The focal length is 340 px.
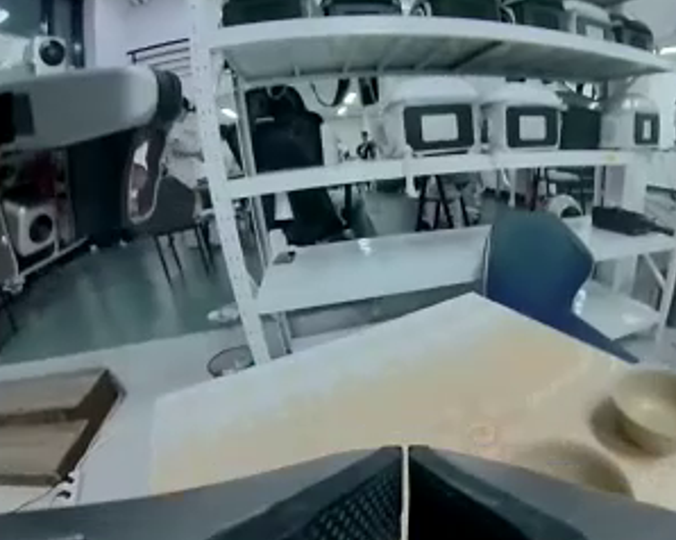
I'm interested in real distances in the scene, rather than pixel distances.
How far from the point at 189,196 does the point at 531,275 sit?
245.7 cm

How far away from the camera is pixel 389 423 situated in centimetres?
37.9

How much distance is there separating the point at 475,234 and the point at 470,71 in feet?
2.623

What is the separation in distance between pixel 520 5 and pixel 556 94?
0.371 m

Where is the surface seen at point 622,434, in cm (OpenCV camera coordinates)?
(29.8, 18.0, 26.4)

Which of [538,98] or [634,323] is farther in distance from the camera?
[634,323]

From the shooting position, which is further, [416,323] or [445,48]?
[445,48]

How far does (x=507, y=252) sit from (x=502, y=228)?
0.093 metres

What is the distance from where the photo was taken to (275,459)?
35.6cm

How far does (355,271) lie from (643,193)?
1.858 meters

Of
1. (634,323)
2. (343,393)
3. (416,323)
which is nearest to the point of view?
(343,393)

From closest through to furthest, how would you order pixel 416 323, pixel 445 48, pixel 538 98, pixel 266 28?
pixel 416 323
pixel 266 28
pixel 538 98
pixel 445 48

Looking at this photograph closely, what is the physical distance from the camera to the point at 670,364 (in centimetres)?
121.6

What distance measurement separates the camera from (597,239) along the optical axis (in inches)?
51.25

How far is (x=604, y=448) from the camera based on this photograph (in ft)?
0.848

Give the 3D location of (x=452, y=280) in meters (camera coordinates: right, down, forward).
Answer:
(0.395, 0.035, 1.135)

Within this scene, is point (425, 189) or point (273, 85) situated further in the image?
point (425, 189)

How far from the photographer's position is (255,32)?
84.7 cm

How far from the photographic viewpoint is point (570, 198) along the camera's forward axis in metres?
1.843

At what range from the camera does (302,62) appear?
124.0cm

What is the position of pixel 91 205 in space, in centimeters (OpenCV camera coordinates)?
(-13.9, -3.6, 17.8)

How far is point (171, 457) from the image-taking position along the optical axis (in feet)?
1.241

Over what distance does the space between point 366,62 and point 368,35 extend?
0.468 metres
